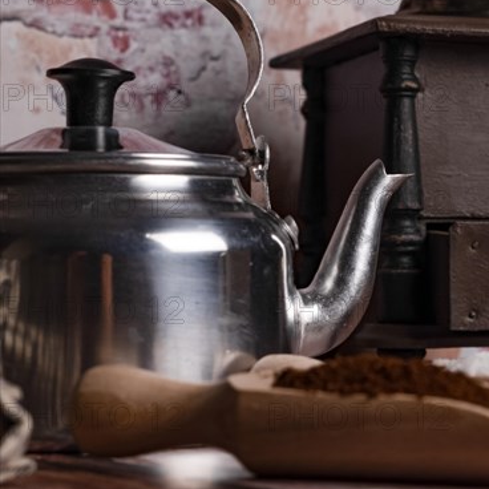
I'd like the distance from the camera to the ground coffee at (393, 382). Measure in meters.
approx. 0.574 meters
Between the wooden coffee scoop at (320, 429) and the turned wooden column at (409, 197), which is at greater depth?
the turned wooden column
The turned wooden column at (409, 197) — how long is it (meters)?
approx. 0.126 meters
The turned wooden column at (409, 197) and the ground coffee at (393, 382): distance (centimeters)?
approx. 30.8 centimeters
